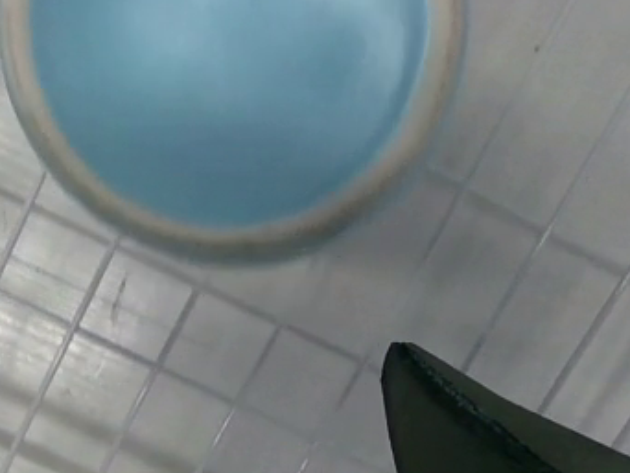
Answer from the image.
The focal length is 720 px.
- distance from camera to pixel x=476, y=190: 0.249 meters
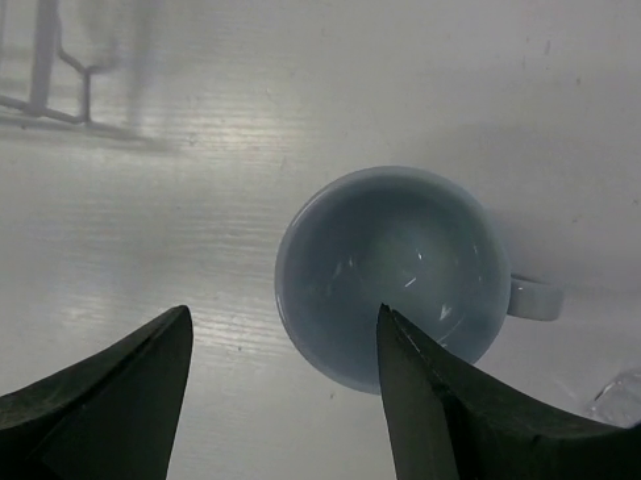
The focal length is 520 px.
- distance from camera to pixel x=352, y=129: 0.284 meters
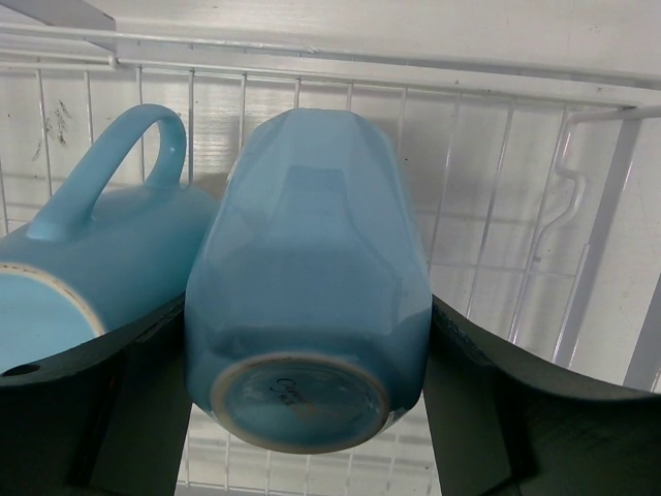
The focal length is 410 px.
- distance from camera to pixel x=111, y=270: 0.129 meters
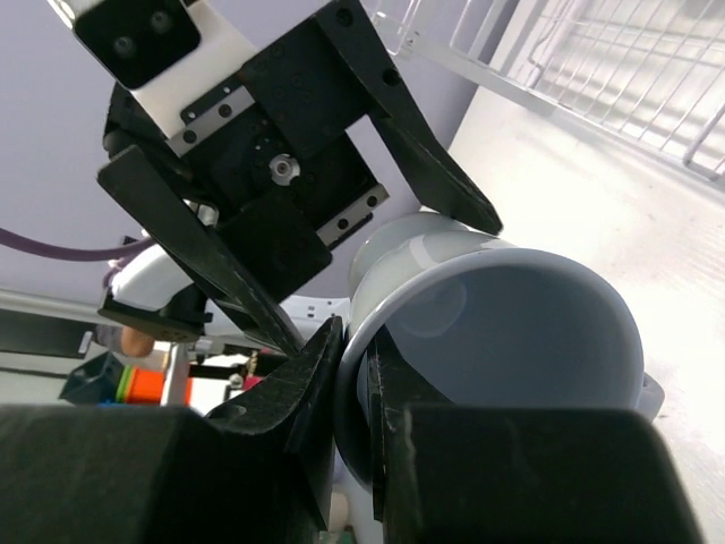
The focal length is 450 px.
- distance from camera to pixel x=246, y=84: 0.197 meters
